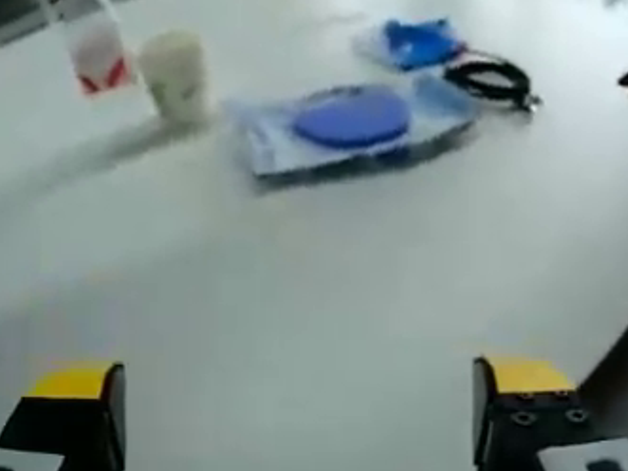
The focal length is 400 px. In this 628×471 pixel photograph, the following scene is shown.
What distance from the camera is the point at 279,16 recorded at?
61.4 cm

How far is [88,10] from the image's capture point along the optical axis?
0.845 feet

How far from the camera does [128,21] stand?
2.271ft

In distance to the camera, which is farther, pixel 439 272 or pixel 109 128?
pixel 109 128

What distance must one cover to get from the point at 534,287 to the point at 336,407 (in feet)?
0.469

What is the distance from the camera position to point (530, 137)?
34.0 cm

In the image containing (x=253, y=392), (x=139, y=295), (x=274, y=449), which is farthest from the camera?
(x=139, y=295)

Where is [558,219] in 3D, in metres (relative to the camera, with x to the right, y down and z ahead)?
(0.186, -0.008, 0.266)

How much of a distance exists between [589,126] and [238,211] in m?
0.376

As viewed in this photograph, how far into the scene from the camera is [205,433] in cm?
17.8

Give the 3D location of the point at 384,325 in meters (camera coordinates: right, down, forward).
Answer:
(0.039, 0.051, 0.219)

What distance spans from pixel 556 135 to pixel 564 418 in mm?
354

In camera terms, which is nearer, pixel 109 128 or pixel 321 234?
pixel 321 234

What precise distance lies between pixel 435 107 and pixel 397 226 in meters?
0.153

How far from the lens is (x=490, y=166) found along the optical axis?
0.312m

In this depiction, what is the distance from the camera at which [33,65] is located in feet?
1.909

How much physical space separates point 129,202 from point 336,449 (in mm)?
237

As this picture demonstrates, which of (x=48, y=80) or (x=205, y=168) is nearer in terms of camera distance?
(x=205, y=168)

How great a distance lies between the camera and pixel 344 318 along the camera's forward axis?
22.4 cm

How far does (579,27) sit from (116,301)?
0.905 m

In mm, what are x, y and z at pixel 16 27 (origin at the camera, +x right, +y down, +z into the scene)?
(-1853, -1248, 1743)

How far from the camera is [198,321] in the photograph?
8.81 inches

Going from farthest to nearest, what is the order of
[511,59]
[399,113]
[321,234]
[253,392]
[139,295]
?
1. [511,59]
2. [399,113]
3. [321,234]
4. [139,295]
5. [253,392]
